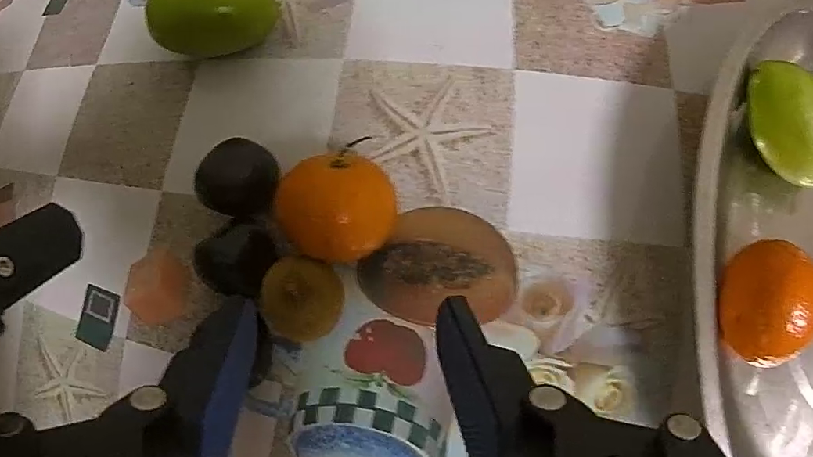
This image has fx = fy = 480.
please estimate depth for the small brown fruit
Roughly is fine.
5 inches
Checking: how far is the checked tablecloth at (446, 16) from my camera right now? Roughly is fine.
7 inches
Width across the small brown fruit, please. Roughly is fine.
1 inch
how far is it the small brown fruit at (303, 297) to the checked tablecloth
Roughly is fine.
5 inches
